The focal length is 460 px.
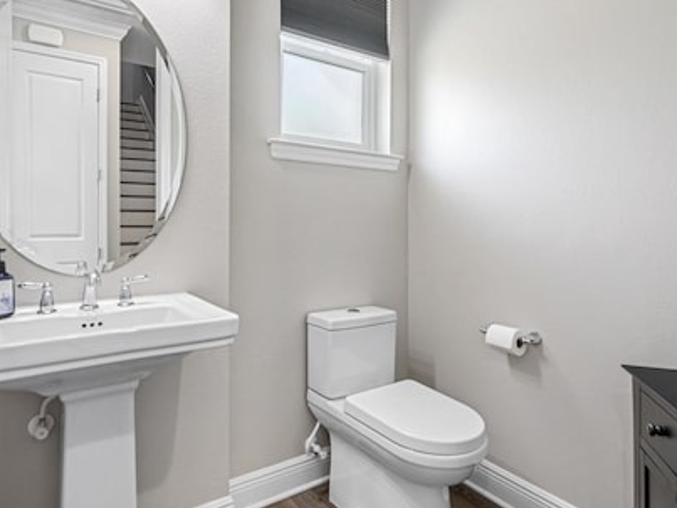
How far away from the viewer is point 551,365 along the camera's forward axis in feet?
5.88

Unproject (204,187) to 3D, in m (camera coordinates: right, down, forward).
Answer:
(-0.50, -0.25, 1.64)

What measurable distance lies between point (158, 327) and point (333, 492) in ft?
3.86

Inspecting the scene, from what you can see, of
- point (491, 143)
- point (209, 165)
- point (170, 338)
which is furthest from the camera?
point (491, 143)

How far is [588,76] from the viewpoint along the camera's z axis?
63.8 inches

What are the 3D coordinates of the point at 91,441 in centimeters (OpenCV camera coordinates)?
(-71, 53, 132)

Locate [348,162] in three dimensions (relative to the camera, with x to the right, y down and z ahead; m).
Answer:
(0.04, -0.44, 2.12)

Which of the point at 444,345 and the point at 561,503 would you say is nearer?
the point at 561,503

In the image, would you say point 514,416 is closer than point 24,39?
No

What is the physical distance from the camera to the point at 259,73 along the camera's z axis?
1859 millimetres

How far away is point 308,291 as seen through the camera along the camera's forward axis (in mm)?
2053

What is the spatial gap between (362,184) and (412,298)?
65 centimetres

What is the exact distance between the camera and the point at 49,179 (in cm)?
140

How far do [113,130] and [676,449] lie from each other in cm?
182

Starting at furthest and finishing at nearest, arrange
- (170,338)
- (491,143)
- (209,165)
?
(491,143) > (209,165) > (170,338)

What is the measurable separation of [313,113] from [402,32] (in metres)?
0.67

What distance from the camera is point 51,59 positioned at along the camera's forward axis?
54.1 inches

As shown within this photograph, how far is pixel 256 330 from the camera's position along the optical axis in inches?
75.5

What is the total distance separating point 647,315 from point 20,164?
202cm

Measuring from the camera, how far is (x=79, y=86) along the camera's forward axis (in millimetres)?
1432

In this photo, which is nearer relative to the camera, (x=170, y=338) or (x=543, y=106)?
(x=170, y=338)

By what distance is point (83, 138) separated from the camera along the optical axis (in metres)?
1.45

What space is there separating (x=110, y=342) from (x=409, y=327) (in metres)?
1.58
